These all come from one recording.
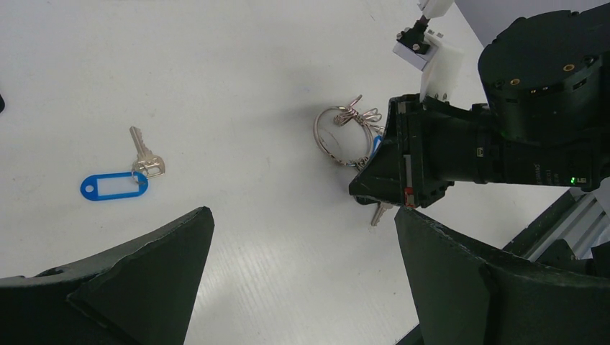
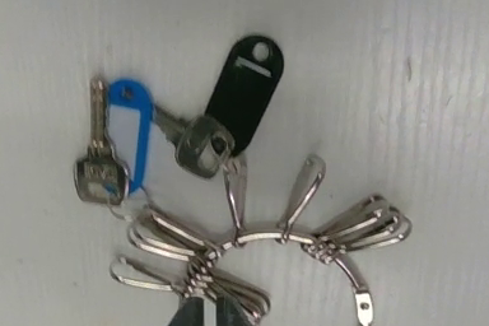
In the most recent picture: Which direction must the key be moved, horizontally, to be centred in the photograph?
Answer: right
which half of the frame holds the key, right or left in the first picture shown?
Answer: left
